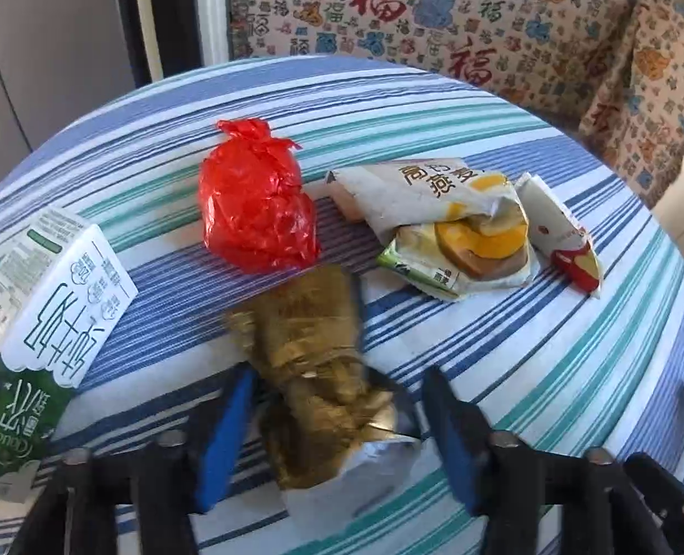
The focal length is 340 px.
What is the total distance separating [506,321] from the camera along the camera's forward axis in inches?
5.64

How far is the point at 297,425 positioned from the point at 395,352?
5.4 cm

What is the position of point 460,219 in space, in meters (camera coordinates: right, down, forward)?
(0.045, -0.022, 0.124)

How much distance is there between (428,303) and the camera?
0.145 metres

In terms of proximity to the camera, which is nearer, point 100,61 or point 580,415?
point 580,415

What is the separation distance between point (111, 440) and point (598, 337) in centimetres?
22.5

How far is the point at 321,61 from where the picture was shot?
0.284 m

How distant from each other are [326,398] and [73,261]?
0.097m

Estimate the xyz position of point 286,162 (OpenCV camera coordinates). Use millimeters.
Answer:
(-24, -50, 142)

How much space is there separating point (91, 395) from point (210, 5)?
0.658 metres

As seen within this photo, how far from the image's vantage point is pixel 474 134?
23.4 centimetres

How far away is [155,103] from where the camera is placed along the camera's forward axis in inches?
8.75

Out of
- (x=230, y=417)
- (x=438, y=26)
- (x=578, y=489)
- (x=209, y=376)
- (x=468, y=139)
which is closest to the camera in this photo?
(x=578, y=489)

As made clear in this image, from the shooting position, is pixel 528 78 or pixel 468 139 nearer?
pixel 468 139

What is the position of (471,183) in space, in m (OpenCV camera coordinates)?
(0.048, -0.035, 0.118)

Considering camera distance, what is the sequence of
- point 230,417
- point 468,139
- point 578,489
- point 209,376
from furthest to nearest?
point 468,139 > point 209,376 > point 230,417 > point 578,489

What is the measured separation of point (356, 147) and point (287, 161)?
0.242 ft

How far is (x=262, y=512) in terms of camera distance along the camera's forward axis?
3.59 inches

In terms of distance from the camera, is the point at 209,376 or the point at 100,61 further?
the point at 100,61

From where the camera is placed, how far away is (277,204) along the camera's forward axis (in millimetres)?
132

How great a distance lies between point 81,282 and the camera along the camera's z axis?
3.92 inches

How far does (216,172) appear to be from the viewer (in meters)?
0.133

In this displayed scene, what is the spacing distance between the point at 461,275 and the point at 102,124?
0.273 m
